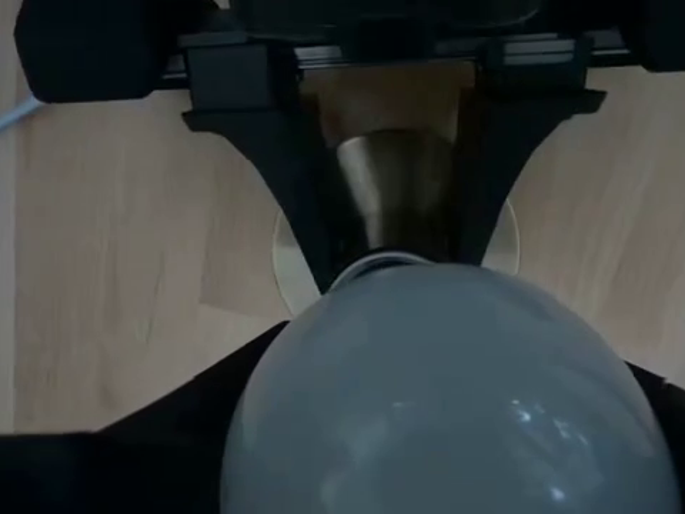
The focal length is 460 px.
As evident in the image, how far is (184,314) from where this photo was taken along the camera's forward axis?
21.9cm

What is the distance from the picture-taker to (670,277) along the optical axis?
7.68 inches

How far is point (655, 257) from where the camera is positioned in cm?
19.3

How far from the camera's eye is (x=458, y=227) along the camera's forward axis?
156 millimetres

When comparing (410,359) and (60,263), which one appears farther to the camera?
(60,263)

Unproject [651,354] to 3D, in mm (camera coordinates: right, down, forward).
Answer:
(142, 45, 204)

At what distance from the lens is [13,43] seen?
7.60 inches

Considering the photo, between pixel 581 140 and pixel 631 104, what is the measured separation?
22mm

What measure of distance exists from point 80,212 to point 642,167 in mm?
241

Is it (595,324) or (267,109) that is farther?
(595,324)

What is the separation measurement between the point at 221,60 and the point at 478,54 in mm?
72

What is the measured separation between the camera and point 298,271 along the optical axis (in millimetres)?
205

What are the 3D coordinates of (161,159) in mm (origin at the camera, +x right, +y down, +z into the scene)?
(-77, -42, 201)

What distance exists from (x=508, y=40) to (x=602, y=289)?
12.5 centimetres

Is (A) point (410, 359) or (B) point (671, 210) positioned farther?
(B) point (671, 210)

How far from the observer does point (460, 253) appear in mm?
157

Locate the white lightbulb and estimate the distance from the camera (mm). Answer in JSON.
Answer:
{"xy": [445, 393], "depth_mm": 57}

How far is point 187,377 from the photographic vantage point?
22.8cm
